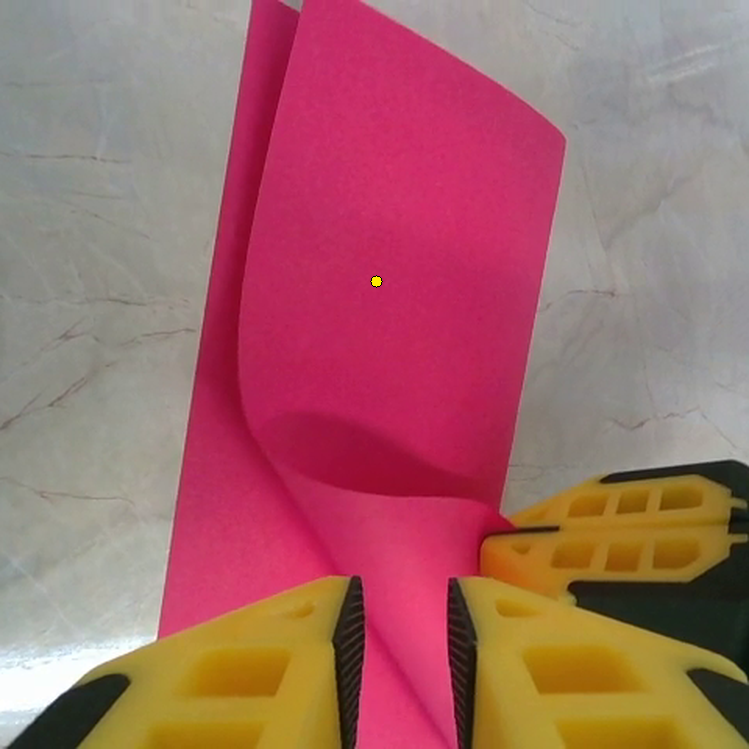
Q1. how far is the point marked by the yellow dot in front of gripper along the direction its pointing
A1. 7.9 cm

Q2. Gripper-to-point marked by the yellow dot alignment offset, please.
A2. Left by 0.6 cm, up by 2.7 cm

